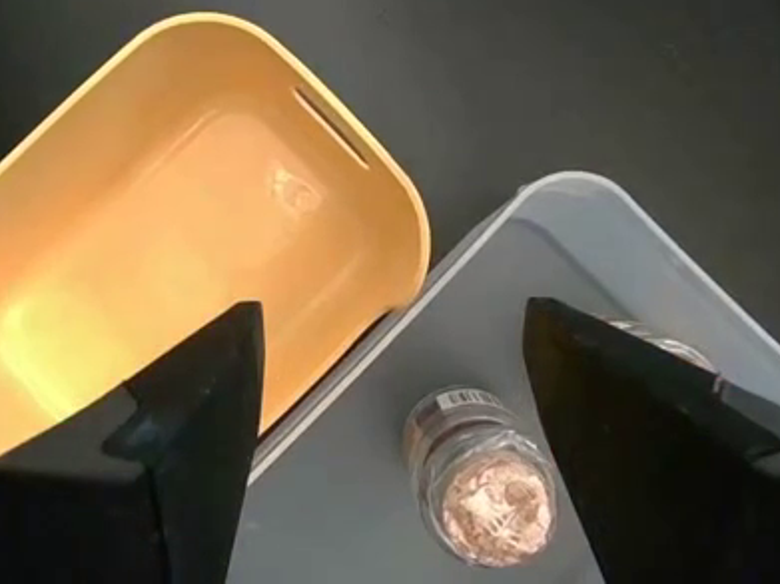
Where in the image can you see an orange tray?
[150, 246]
